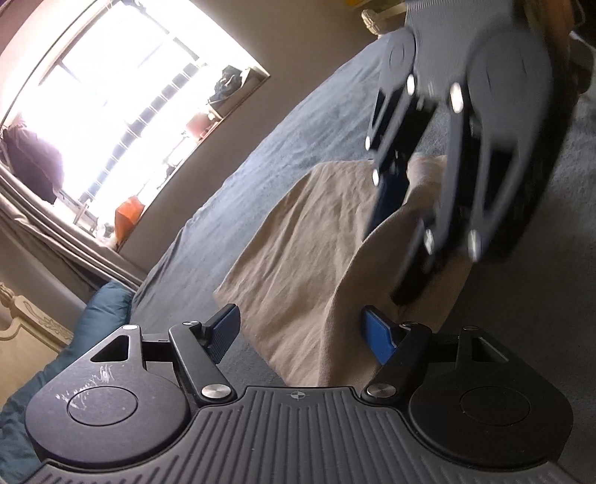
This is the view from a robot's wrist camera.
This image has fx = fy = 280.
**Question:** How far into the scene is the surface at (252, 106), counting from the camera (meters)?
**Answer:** Around 1.394 m

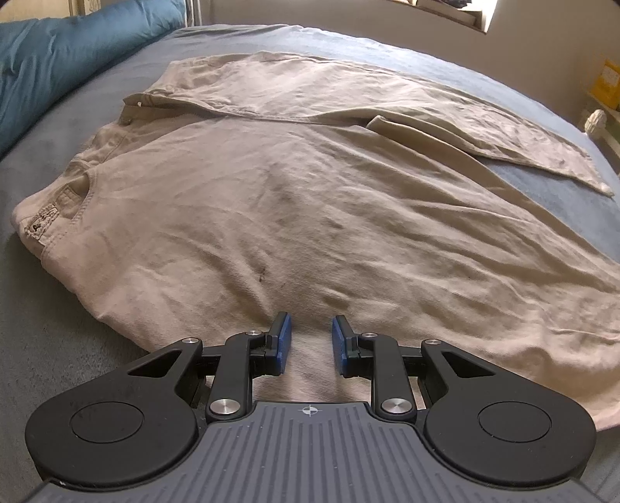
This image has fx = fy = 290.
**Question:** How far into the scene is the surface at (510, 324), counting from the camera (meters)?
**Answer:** Around 0.154 m

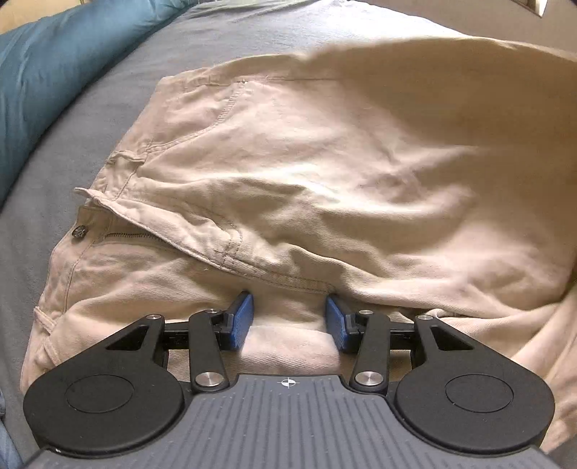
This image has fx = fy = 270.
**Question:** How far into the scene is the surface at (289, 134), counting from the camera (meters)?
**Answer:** Around 0.183 m

